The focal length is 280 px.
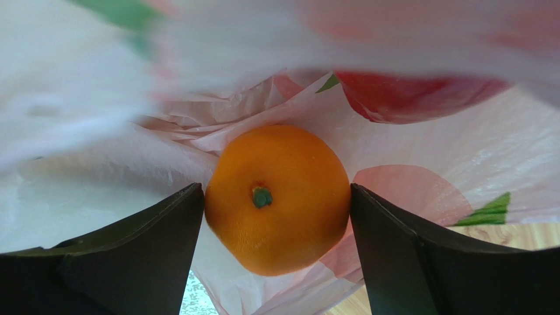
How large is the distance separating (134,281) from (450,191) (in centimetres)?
20.3

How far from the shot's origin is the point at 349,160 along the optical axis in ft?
0.58

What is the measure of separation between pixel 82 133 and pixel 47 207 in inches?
1.86

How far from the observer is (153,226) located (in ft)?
0.30

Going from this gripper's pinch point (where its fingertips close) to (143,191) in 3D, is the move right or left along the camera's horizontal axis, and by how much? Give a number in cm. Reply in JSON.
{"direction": "left", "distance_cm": 7.3}

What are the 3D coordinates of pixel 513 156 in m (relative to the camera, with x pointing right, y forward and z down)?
(0.158, 0.186, 0.000)

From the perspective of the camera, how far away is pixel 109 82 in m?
0.13

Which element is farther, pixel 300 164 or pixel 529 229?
pixel 529 229

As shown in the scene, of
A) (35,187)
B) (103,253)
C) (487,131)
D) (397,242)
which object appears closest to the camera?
(103,253)

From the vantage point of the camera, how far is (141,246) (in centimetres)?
8.3

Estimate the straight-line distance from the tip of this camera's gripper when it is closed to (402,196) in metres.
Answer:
0.10

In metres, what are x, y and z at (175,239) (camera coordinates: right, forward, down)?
(-0.039, 0.109, 0.032)

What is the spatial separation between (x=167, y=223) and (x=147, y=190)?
6.3 cm

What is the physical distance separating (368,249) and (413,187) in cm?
9.7

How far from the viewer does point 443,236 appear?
0.08m

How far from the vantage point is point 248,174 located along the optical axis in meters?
0.13

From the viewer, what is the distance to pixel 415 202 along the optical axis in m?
0.20

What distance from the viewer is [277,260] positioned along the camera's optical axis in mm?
123

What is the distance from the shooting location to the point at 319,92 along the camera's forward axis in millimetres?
149

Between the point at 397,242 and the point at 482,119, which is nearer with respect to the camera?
the point at 397,242

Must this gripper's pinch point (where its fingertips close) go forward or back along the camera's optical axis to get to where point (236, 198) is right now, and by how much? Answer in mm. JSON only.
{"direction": "back", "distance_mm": 23}

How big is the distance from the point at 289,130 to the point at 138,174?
8.6cm

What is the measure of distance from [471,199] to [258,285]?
0.17m

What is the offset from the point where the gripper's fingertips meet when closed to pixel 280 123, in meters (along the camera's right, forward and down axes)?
(0.003, 0.006, -0.035)

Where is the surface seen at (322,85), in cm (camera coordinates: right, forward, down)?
(2.4, 14.7, -3.7)

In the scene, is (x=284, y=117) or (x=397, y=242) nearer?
(x=397, y=242)

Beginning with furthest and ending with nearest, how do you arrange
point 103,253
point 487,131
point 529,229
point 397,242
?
point 529,229
point 487,131
point 397,242
point 103,253
